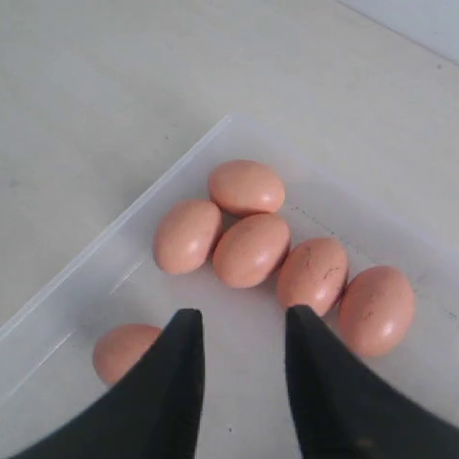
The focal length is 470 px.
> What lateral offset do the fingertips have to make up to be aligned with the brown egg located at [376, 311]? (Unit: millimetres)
right 83 millimetres
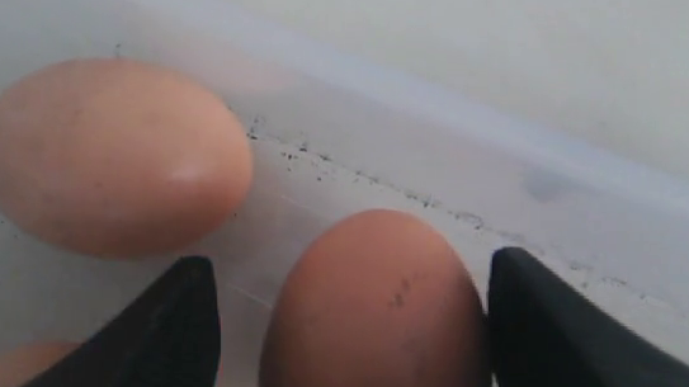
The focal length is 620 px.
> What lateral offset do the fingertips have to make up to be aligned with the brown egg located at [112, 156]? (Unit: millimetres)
left 46 millimetres
